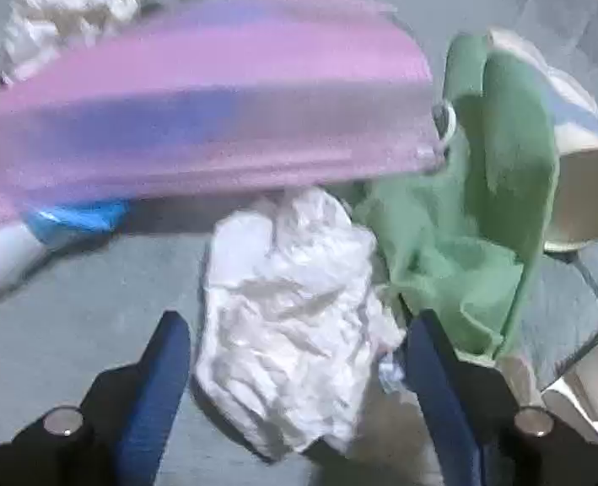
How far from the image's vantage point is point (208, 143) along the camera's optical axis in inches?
6.01

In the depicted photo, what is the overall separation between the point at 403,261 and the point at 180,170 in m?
0.072

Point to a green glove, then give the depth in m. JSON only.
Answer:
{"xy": [476, 219], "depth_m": 0.158}

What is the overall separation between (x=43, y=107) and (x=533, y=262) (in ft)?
0.491

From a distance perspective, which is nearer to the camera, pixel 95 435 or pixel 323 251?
pixel 95 435

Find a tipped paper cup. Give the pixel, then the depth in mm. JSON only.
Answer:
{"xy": [585, 175], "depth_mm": 162}

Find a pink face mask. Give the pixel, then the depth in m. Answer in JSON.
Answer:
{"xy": [188, 100], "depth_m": 0.144}

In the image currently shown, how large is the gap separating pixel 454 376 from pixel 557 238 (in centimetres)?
11.7

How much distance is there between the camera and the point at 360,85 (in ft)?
0.519

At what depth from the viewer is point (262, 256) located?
0.490ft

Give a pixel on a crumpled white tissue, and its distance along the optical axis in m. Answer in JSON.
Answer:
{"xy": [288, 320], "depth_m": 0.136}

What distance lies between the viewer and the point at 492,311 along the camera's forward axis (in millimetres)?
132

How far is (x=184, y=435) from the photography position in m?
0.132

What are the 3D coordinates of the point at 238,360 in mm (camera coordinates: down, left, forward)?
(31, 16, 132)

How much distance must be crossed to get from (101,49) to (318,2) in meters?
0.084

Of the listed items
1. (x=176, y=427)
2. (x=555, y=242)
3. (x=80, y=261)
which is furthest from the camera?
(x=555, y=242)

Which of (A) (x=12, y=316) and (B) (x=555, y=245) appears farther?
(B) (x=555, y=245)

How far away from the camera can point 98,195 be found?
147 mm

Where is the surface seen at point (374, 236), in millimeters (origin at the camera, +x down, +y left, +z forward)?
(-2, -22, 155)

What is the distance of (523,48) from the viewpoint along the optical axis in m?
0.193

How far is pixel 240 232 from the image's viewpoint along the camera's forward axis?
0.155 meters
